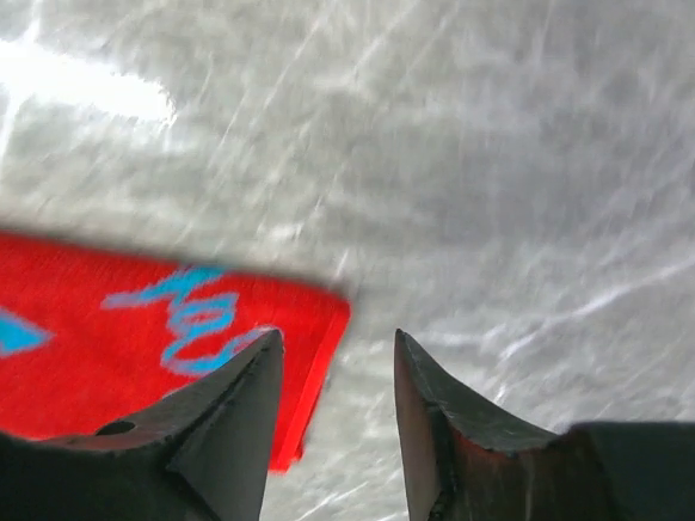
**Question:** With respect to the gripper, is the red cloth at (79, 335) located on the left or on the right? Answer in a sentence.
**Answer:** The answer is left.

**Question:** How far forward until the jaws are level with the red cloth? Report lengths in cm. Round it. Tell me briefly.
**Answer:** 3cm more.

